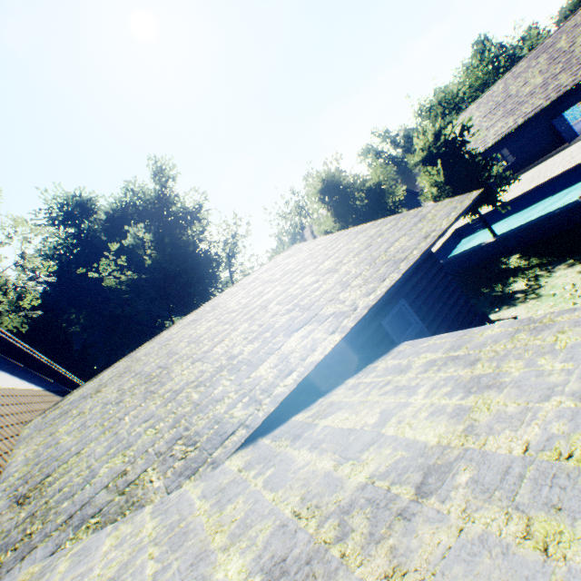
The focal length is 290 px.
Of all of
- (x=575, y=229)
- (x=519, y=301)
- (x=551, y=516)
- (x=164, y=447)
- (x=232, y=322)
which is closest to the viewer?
(x=551, y=516)

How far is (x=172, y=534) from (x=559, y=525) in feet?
7.44

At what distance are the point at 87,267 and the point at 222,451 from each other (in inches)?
1889

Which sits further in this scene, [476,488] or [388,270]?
[388,270]

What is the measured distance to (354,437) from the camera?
6.88ft

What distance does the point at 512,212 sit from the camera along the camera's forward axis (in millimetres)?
19891

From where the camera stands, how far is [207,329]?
24.4ft

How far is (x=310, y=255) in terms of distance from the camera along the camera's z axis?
31.3 feet

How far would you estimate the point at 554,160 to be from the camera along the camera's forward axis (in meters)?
21.2

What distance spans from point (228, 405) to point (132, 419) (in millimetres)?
2104

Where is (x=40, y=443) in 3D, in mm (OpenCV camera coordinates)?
(-4991, 3052, 5797)

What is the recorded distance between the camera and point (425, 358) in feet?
9.48

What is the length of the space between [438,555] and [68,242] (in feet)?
185

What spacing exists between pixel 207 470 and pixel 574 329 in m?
3.29

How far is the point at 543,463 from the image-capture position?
1.15 meters

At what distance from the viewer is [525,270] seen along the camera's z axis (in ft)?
32.3

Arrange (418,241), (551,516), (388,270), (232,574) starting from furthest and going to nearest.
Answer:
1. (418,241)
2. (388,270)
3. (232,574)
4. (551,516)

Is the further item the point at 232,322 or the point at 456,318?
the point at 456,318

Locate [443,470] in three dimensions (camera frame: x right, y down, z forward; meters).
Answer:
(0.72, 0.85, 1.37)

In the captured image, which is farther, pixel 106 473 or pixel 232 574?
pixel 106 473

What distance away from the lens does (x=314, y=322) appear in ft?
15.7

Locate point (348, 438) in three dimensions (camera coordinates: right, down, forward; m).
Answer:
(0.42, 1.08, 2.13)

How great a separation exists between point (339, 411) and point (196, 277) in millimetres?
41930
